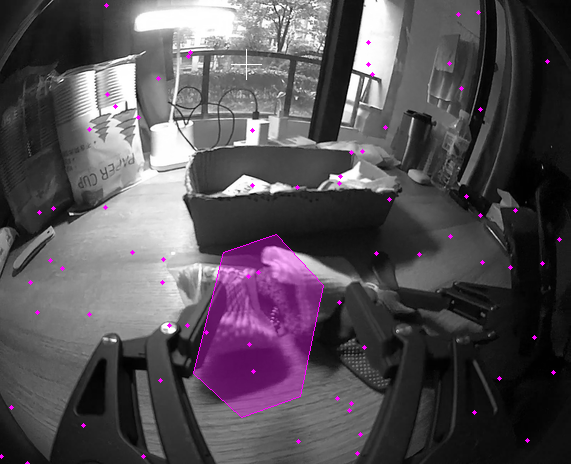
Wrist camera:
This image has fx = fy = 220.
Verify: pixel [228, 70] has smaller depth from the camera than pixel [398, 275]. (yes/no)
No.
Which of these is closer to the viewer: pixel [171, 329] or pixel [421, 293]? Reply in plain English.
The nearer one is pixel [171, 329].
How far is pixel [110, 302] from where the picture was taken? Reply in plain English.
15.0 centimeters, roughly.
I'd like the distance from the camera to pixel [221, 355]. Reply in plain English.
Approximately 14.3 centimeters.
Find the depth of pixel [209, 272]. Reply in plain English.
About 15.9 centimeters from the camera.
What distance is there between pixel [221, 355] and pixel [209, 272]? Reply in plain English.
Close to 6.6 centimeters.
